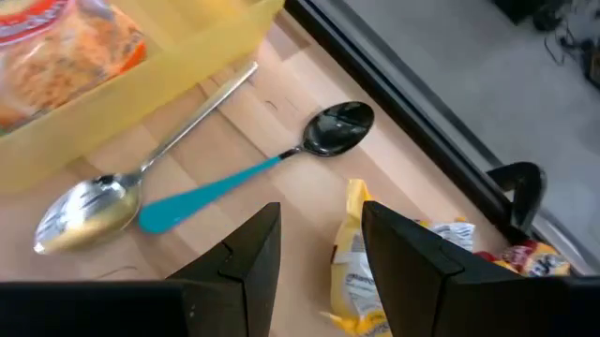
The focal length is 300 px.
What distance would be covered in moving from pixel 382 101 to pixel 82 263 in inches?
10.94

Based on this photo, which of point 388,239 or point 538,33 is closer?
point 388,239

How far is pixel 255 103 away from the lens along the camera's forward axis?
26.4 cm

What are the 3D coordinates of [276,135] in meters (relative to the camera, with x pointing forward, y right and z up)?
(0.261, -0.019, 0.027)

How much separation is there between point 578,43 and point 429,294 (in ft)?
10.110

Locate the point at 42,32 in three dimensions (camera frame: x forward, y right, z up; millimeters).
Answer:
(179, -151, 80)

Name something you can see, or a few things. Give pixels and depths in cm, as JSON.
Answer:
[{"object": "small yellow-white snack packet", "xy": [354, 271], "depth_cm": 19.6}, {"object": "silver spoon", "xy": [89, 206], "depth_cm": 18.1}, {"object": "teal-handled spoon", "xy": [280, 153], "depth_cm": 25.3}]

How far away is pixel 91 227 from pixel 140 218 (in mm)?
30

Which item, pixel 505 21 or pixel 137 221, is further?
pixel 505 21

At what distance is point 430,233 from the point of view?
78 millimetres

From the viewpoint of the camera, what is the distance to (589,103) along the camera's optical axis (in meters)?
1.997

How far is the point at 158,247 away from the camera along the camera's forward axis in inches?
8.06

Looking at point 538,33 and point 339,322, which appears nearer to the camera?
point 339,322

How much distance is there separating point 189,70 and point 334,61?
5.84 inches

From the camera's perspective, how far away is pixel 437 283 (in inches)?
2.39

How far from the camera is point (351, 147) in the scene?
26.9 centimetres

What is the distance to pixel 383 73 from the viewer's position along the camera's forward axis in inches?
11.94

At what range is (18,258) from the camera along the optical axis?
0.603ft
